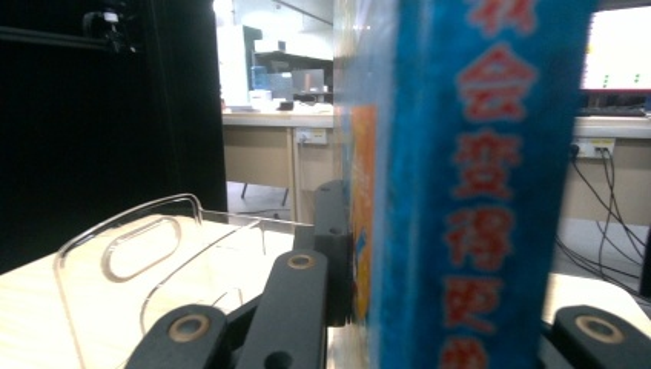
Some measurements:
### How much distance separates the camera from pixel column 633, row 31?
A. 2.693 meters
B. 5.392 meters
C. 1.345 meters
C

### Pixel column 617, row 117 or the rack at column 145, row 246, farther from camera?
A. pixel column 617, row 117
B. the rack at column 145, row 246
A

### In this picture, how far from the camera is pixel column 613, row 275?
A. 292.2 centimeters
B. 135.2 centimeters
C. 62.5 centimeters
B

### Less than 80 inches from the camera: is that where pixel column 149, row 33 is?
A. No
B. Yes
B

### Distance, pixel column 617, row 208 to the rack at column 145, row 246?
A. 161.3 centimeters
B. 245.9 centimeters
A

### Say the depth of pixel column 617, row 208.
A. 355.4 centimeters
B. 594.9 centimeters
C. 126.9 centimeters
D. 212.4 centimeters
C

